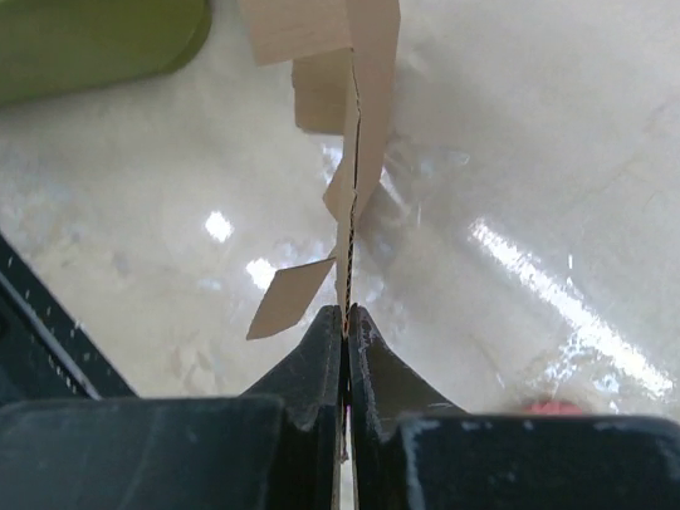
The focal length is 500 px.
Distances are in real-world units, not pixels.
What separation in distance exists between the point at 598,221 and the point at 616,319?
70mm

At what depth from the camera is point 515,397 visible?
0.35 metres

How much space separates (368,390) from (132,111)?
0.45 m

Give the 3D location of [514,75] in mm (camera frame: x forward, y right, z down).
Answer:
(365, 131, -134)

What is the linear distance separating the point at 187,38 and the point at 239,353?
264mm

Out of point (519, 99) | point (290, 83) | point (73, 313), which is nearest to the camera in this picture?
point (519, 99)

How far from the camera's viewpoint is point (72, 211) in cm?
46.3

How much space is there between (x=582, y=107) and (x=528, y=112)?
3.7cm

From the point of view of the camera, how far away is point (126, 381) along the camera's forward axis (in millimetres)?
438

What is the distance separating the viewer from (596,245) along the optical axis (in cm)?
34.5

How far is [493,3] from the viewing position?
372mm

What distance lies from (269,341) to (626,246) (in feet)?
0.91

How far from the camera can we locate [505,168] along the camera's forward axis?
0.36 meters

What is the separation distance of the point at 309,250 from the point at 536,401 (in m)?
0.37

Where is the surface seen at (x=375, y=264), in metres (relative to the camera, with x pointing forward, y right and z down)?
(0.386, 0.028, 0.007)

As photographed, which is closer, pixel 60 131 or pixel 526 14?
pixel 526 14

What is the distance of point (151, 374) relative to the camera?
0.43 metres

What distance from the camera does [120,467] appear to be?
0.03 meters

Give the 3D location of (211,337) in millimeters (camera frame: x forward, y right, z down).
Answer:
(419, -108, 69)

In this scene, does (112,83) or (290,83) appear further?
(112,83)

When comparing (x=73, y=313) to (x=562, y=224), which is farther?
(x=73, y=313)

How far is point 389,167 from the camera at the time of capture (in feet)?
1.26

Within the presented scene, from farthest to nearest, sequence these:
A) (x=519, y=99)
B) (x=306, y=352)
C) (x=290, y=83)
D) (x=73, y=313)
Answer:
(x=73, y=313)
(x=290, y=83)
(x=519, y=99)
(x=306, y=352)
